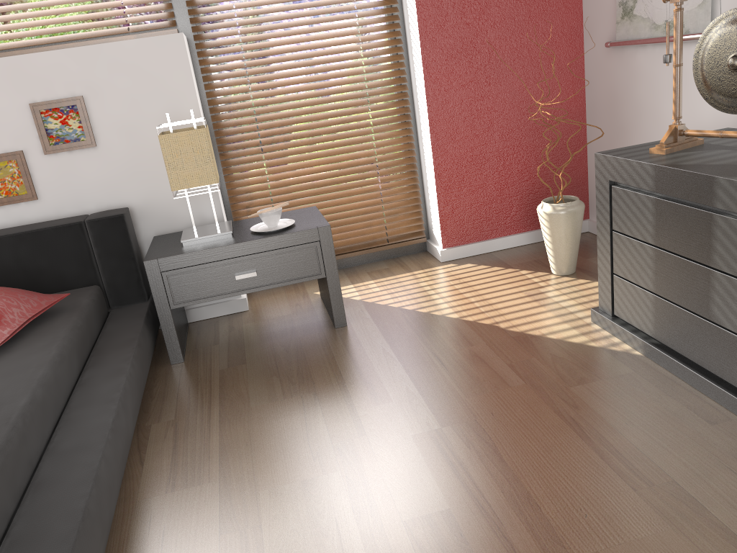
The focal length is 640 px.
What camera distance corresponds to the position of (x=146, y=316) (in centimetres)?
248

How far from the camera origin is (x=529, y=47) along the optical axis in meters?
2.96

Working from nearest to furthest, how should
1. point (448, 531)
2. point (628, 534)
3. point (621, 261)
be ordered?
point (628, 534)
point (448, 531)
point (621, 261)

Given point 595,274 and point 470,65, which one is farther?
point 470,65

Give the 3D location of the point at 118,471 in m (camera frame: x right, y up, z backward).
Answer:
(-0.64, -0.50, -1.63)

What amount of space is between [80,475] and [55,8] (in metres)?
2.13

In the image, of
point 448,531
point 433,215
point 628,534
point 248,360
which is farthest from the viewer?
point 433,215

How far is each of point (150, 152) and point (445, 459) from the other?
1.78m

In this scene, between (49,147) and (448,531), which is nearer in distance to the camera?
(448,531)

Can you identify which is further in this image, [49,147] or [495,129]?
[495,129]

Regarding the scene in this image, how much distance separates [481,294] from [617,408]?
3.28 ft

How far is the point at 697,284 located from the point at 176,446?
5.08 feet

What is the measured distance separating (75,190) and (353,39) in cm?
140

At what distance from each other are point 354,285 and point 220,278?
30.9 inches

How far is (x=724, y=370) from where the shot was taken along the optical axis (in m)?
1.69

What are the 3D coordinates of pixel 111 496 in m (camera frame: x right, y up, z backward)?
(-0.61, -0.53, -1.53)

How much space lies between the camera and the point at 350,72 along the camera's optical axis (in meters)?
3.00

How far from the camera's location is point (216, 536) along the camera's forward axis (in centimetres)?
150

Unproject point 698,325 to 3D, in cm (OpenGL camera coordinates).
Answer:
(91, -13, -176)

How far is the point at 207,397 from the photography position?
7.10ft

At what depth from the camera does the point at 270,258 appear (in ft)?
7.98

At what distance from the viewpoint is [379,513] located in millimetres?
1495

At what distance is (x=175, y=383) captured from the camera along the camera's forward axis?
2303 millimetres
